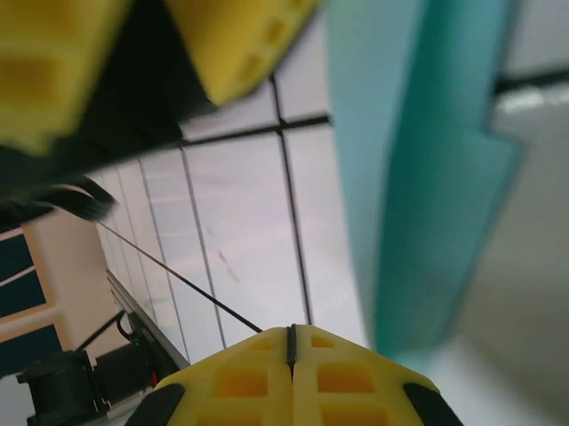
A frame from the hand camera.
Is the paper near (427, 177) out past 20 cm from the camera? -> No
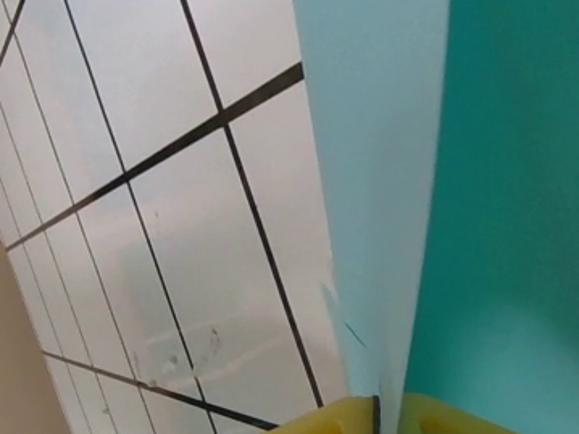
Is the surface at (192, 273) out past 13 cm from the camera? -> Yes
